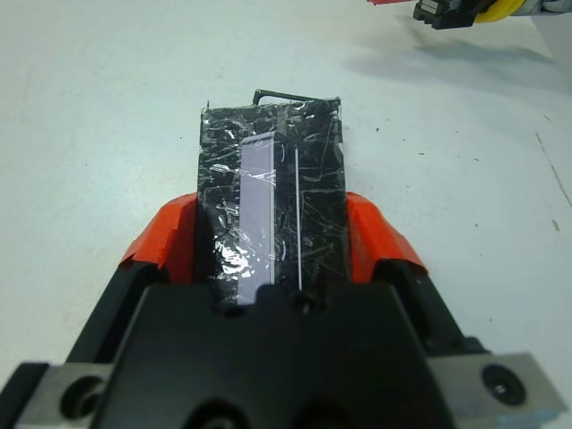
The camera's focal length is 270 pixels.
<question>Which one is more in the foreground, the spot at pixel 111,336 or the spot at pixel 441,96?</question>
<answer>spot at pixel 111,336</answer>
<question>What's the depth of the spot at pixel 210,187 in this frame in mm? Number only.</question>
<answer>114</answer>
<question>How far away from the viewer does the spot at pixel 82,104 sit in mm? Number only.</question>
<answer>165</answer>
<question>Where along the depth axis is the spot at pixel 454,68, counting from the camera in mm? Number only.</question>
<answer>217</answer>
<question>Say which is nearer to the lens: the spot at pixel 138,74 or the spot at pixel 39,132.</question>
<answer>spot at pixel 39,132</answer>
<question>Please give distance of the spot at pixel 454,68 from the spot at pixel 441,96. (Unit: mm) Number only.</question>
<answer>39</answer>
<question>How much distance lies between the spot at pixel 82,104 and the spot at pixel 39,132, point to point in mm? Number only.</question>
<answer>31</answer>
